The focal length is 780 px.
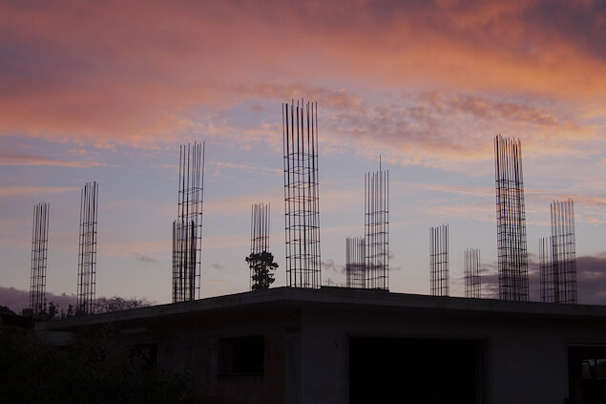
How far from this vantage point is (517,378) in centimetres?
2020

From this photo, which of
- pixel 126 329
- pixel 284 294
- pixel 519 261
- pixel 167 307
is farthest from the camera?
pixel 519 261

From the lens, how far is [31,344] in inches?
696

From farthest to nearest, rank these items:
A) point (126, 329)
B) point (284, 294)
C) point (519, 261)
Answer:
point (519, 261) > point (126, 329) > point (284, 294)

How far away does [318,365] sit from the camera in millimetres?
16734

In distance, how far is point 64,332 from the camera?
27.4m

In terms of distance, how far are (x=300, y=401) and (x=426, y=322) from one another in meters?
4.10

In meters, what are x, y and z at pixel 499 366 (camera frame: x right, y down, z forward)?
(5.06, 4.23, 19.98)

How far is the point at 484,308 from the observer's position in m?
18.2

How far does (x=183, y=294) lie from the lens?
29.0 meters

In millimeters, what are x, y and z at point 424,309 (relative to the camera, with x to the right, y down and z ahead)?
(2737, 2435, 17531)

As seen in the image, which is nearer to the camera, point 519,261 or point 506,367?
point 506,367

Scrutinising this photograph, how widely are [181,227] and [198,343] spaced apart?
30.3 ft

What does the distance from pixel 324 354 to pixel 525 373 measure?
655 centimetres

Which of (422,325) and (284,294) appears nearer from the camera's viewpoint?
(284,294)

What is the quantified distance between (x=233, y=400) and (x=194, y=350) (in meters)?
2.23

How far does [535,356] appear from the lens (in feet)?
68.1

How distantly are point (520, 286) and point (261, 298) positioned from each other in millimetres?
16563

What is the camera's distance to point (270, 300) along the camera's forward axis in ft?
50.1

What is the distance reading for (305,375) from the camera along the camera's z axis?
54.1 feet

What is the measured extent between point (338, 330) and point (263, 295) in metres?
2.59

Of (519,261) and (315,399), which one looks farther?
(519,261)

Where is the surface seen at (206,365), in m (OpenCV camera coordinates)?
(-2.44, 4.14, 19.67)
